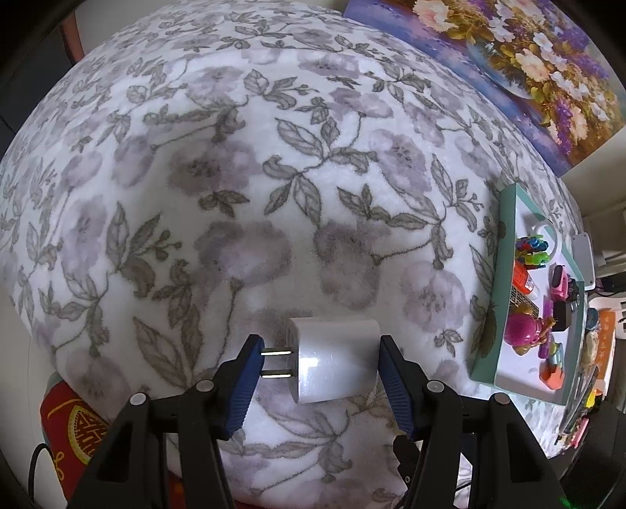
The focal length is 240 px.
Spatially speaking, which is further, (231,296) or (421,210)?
(421,210)

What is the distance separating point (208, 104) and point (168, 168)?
78 mm

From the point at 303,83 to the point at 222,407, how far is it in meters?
0.273

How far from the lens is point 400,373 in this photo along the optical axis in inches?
3.36

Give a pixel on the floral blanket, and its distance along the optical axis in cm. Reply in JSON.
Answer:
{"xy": [235, 156], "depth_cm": 16.3}

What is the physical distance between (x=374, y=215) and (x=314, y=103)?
0.127m

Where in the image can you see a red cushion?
(78,423)

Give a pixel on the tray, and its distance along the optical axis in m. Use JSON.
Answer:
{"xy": [497, 297], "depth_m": 0.181}

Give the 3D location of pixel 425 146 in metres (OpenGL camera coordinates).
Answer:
(0.113, 0.135, -0.206)

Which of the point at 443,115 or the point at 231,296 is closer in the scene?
the point at 231,296

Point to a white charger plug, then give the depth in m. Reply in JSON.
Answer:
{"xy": [337, 360], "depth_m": 0.103}

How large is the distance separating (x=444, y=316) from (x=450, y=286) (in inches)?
1.07

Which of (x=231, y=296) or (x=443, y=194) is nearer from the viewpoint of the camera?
(x=231, y=296)

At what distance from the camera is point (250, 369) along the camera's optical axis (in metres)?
0.092

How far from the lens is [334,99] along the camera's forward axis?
194mm

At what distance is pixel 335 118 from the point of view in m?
0.189

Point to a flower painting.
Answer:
(528, 70)

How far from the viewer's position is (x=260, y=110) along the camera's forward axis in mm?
175

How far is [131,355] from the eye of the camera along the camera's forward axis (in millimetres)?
125

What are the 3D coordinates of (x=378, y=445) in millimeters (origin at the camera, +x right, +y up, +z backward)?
(48, -132, -148)

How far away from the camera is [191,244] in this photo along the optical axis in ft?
0.483

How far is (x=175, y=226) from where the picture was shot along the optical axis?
146 millimetres
